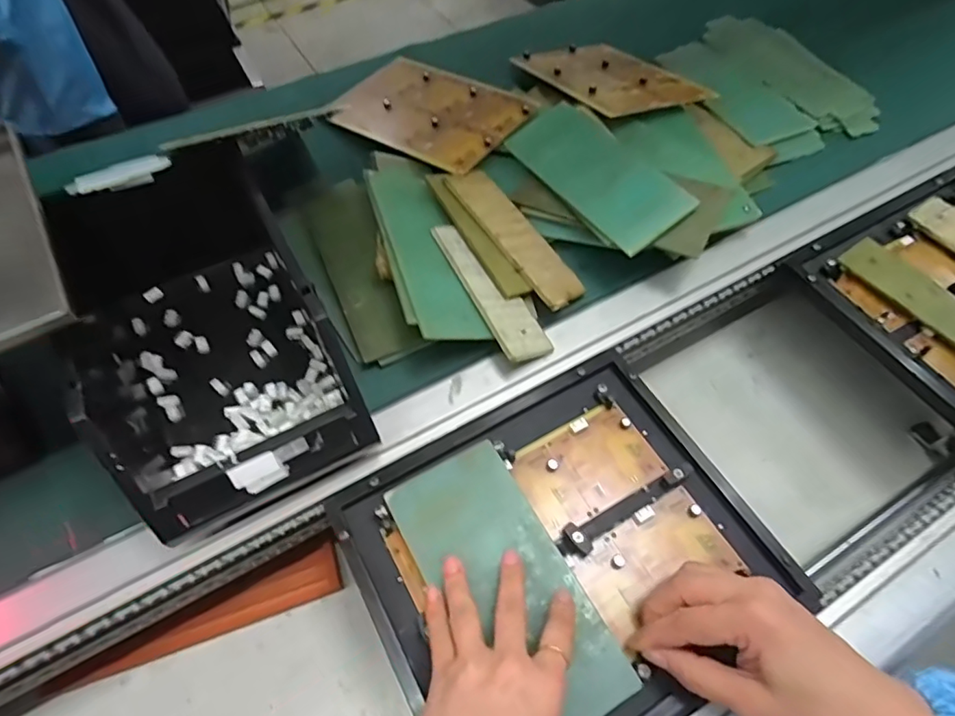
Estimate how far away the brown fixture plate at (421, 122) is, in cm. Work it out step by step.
Endpoints: (330, 121), (536, 105)
Real size ≈ 22.8 cm
Size in the image = √((536 − 330)² + (121 − 105)²) = 207 px
Focal length ≈ 540 px
Distance = focal length × real size / size in the image = 540 × 22.8 / 207 = 59.5 cm
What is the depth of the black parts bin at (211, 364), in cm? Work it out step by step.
Endpoints: (69, 198), (222, 528)
Real size ≈ 28.3 cm
Size in the image = √((222 − 69)² + (528 − 198)²) = 364 px
Distance = focal length × real size / size in the image = 540 × 28.3 / 364 = 42.0 cm
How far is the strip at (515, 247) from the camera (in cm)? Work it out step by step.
Endpoints: (461, 175), (570, 302)
Real size ≈ 15.9 cm
Size in the image = √((570 − 461)² + (302 − 175)²) = 167 px
Distance = focal length × real size / size in the image = 540 × 15.9 / 167 = 51.4 cm
